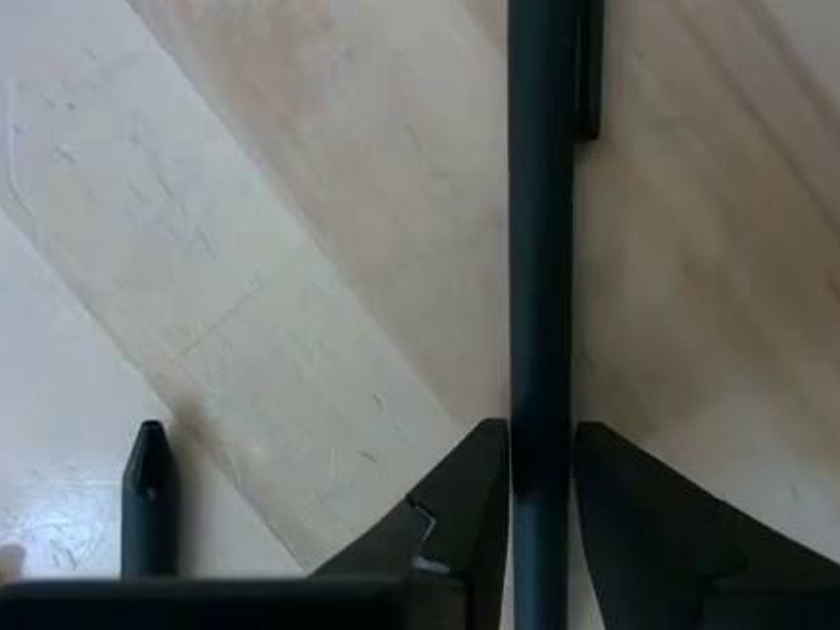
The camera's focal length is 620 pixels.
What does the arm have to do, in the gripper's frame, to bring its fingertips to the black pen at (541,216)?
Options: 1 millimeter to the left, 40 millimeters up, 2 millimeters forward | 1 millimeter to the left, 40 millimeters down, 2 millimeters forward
1 millimeter to the left, 40 millimeters up, 2 millimeters forward
